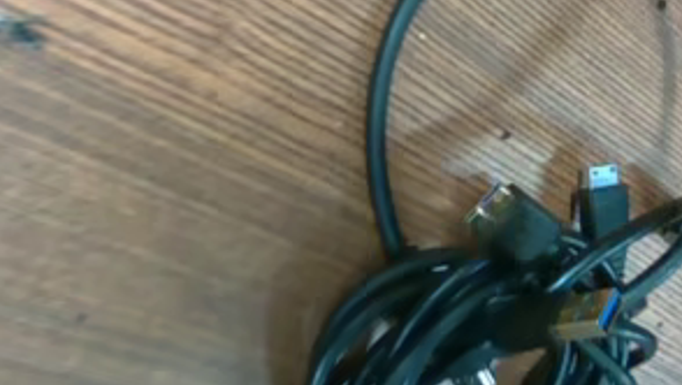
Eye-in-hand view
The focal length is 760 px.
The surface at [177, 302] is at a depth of 0.192 m.
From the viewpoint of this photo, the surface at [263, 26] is 0.187 m away.
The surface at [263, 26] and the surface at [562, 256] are 0.101 m apart.
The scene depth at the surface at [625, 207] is 0.225 m.
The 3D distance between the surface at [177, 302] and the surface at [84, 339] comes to 0.024 m.
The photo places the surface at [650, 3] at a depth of 0.240 m.
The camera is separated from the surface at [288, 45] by 0.191 m.
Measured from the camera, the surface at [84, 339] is 0.183 m away.
